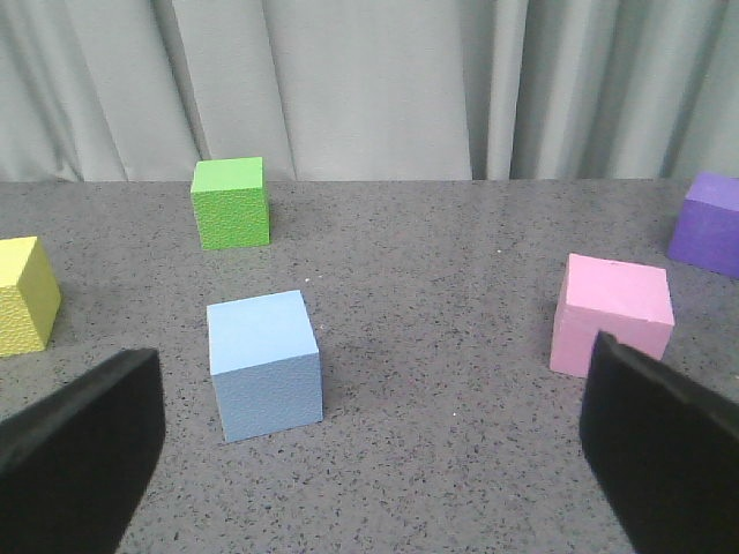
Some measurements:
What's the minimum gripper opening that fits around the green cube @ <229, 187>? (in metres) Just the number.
0.063
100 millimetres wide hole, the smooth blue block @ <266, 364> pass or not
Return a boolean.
True
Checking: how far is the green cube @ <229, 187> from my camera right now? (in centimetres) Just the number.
48.8
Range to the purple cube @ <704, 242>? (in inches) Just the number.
18.7
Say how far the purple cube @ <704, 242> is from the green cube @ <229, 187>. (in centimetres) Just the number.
40.2
